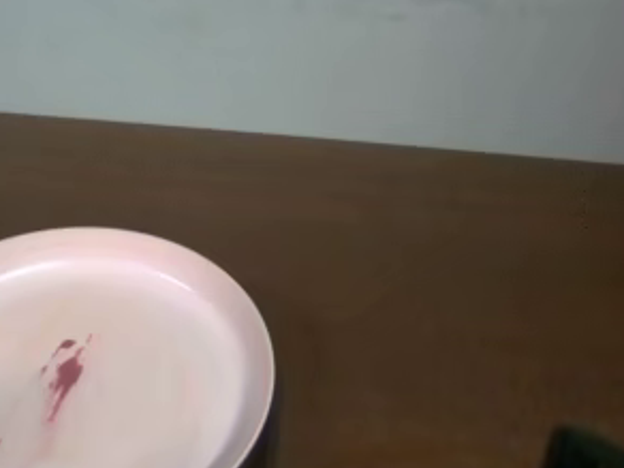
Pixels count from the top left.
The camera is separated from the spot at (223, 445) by 299 millimetres.
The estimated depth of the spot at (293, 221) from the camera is 502 millimetres.
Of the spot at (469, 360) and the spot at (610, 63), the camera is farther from the spot at (610, 63).
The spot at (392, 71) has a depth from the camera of 611 millimetres.
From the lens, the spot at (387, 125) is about 636 millimetres away.
